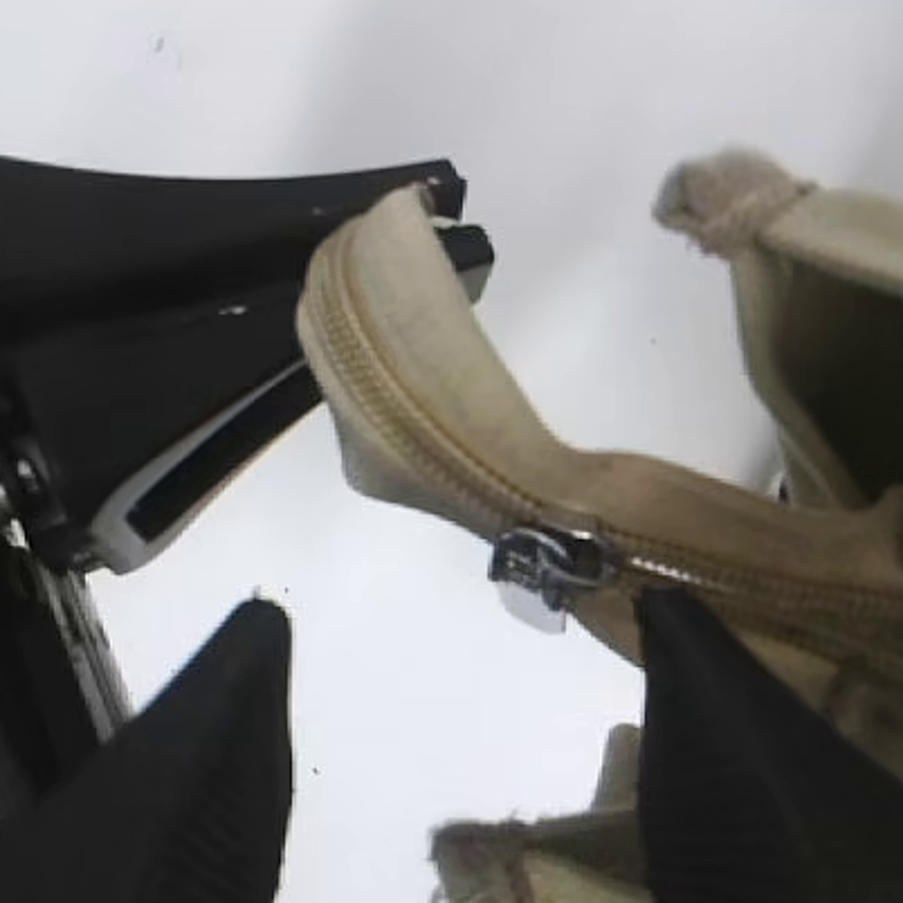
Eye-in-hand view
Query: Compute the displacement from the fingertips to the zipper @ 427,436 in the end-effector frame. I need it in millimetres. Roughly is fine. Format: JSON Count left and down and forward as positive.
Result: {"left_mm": 4, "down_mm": -25, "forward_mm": 11}
